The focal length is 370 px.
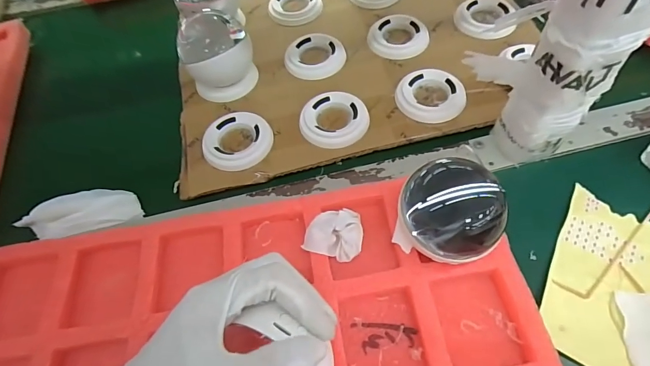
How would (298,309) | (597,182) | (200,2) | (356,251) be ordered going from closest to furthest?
(298,309), (356,251), (597,182), (200,2)

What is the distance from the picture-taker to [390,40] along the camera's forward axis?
1.461 feet

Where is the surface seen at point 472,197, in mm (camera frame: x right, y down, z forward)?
(103, 10, 262)

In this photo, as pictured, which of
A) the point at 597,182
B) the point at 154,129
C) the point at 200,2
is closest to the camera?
the point at 597,182

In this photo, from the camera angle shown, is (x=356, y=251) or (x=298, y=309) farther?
(x=356, y=251)

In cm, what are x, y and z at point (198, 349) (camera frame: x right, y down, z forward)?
(-6.6, 8.6, 19.5)

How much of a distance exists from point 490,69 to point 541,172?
10.8 cm

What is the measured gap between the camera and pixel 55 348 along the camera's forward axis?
0.879 feet

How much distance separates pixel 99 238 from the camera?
0.314m

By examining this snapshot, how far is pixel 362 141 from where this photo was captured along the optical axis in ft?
1.251

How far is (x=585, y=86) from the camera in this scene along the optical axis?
275mm

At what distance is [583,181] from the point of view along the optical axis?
0.348 m

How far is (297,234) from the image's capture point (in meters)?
0.317

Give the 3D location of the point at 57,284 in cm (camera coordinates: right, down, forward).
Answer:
(-20.2, 7.6, 28.3)

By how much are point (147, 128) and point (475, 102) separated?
0.533m

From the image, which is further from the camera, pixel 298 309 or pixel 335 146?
pixel 335 146

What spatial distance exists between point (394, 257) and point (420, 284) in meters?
0.032

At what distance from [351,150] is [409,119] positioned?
7.1 centimetres

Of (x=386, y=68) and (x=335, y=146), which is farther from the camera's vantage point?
(x=386, y=68)

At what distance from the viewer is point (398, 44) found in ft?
1.456

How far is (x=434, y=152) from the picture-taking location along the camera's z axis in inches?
14.80

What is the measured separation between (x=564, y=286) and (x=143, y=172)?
1.990 ft

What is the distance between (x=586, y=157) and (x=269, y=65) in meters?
0.350
